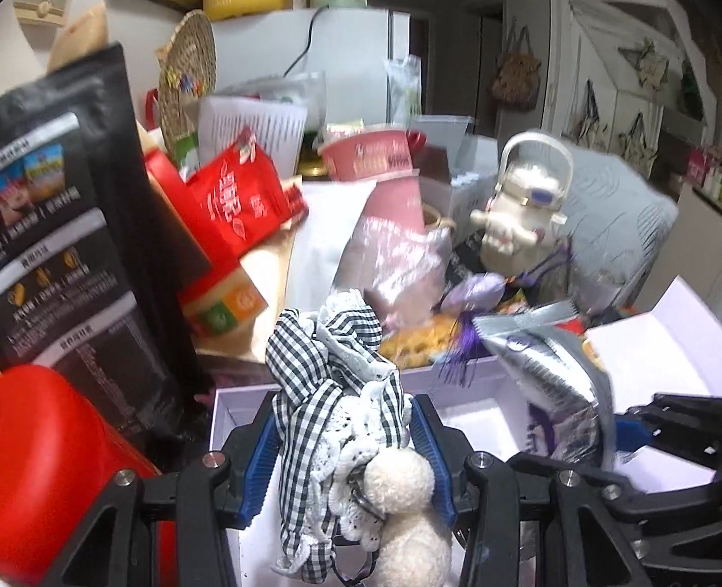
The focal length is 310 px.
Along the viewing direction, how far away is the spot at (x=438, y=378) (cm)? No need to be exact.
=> about 20 cm
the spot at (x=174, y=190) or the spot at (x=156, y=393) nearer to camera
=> the spot at (x=174, y=190)
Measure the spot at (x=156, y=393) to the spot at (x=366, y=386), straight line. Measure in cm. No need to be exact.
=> about 15 cm
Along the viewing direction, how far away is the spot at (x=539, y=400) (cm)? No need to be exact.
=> about 11 cm
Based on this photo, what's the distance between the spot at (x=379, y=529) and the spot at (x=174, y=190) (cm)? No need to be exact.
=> about 18 cm
